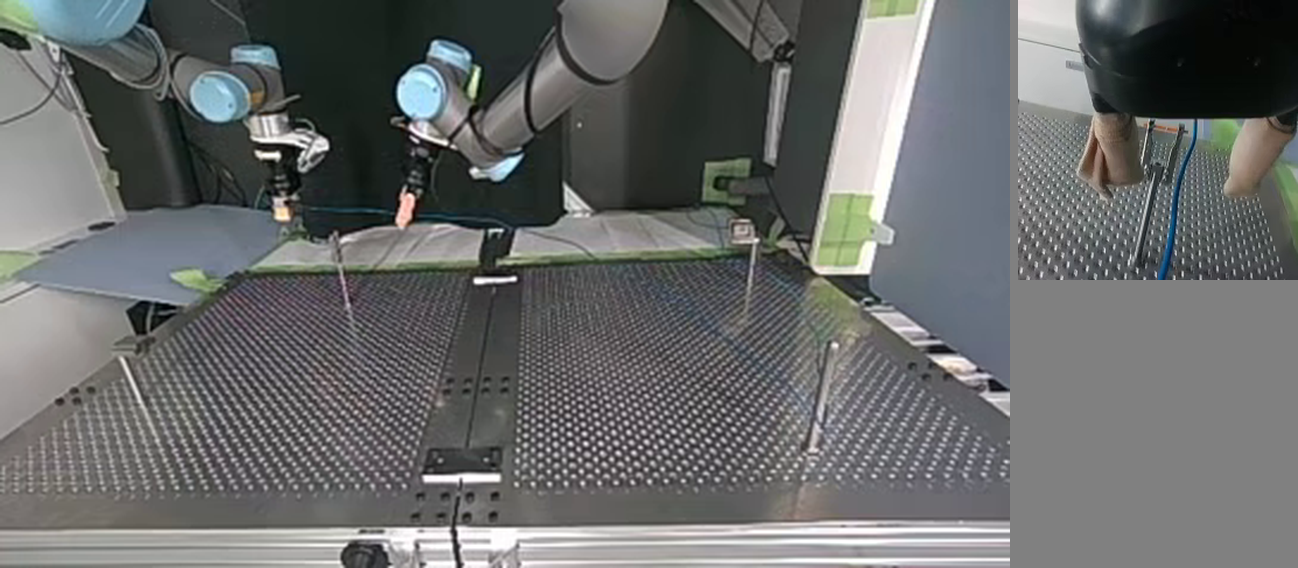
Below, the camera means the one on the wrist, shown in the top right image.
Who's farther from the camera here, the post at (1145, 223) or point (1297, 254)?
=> Point (1297, 254), it's more distant.
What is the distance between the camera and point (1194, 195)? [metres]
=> Point (1194, 195) sits about 0.543 m away.
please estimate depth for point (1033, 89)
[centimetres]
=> It's about 120.8 cm away.
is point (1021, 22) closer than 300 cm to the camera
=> yes
